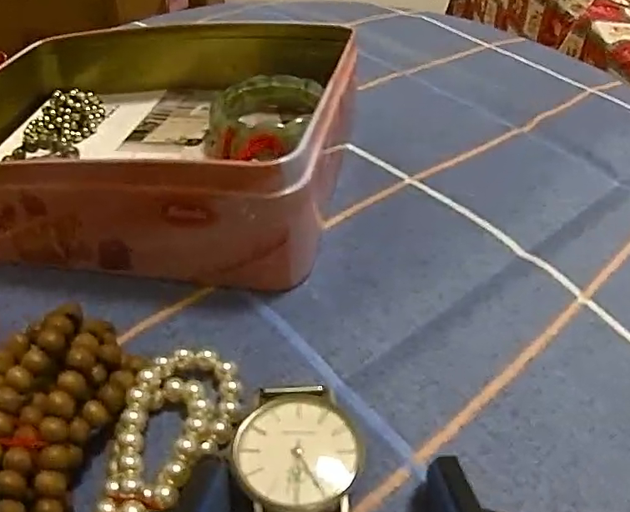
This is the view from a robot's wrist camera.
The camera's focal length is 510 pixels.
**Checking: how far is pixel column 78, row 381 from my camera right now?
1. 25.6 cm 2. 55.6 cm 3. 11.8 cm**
3.

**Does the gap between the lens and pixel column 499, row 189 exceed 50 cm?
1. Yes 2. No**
2.

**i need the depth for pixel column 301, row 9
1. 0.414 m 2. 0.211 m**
1.

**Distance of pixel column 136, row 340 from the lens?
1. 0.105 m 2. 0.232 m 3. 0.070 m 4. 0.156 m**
4.

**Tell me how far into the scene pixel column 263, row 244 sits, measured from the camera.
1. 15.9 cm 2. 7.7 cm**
1.

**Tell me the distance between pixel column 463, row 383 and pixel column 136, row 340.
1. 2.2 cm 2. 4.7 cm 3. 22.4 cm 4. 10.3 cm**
4.

